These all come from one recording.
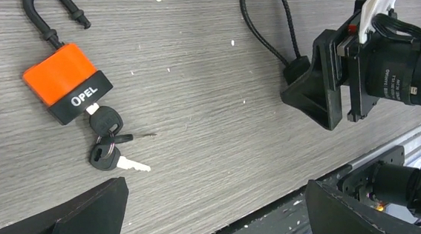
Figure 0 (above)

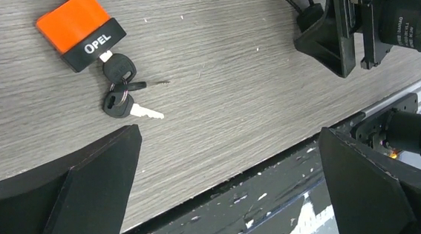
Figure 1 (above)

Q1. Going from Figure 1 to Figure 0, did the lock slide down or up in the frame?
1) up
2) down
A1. 2) down

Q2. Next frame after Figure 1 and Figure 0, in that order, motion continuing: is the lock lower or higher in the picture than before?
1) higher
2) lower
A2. 2) lower

